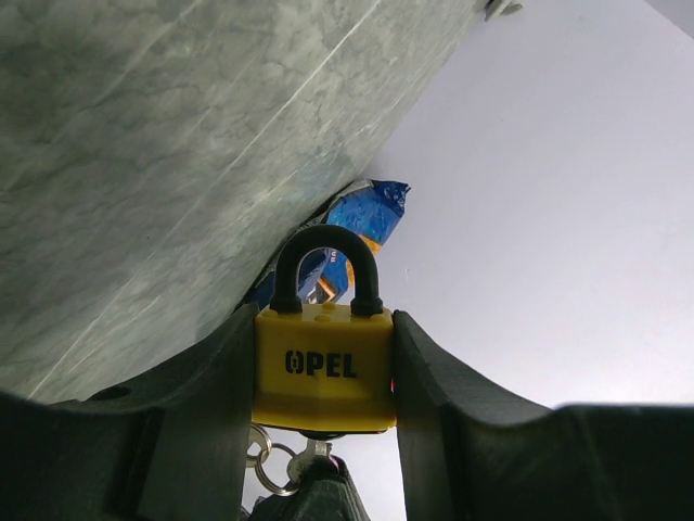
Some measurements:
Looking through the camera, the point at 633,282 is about 60.0 cm away.
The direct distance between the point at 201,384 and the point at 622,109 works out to 67.6 cm.
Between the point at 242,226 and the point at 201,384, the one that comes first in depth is the point at 201,384.
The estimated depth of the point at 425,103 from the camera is 59.6 cm.
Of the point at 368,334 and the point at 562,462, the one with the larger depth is the point at 368,334.
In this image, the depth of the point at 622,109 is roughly 57.0 cm.
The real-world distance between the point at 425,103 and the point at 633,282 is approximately 39.1 cm.
